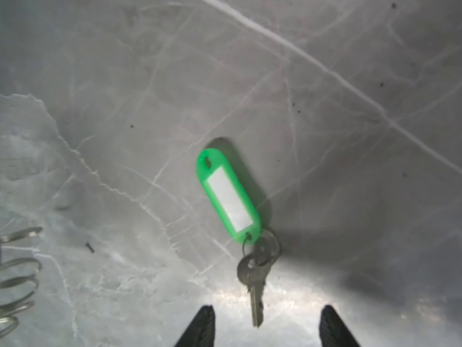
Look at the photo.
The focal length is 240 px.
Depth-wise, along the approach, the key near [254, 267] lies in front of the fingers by 25 mm.
